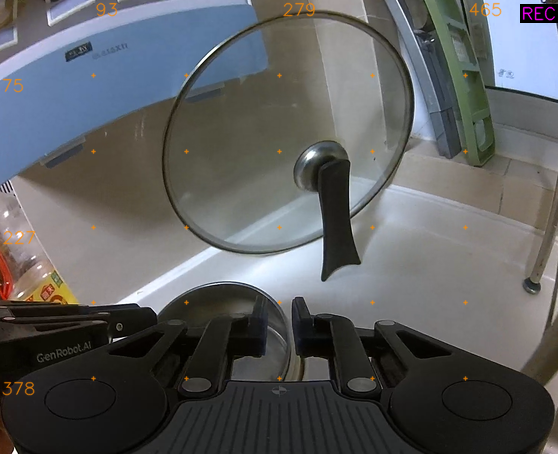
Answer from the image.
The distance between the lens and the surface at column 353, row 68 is 0.369 metres.
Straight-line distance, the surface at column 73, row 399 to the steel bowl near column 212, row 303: 0.152 metres.
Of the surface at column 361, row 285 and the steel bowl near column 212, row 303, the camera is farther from the surface at column 361, row 285.
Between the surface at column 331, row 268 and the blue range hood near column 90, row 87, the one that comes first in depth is the blue range hood near column 90, row 87.
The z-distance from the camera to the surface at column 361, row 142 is 0.436 metres.
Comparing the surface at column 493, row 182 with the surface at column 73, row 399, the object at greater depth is the surface at column 493, row 182.
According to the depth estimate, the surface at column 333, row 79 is 0.402 metres from the camera.
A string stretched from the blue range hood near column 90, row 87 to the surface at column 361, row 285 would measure 0.362 metres.
